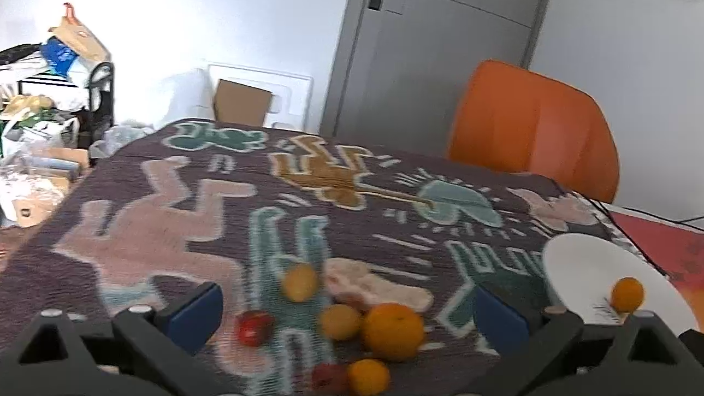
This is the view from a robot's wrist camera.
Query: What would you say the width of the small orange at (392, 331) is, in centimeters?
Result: 4.1 cm
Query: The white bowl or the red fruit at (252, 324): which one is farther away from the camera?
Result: the white bowl
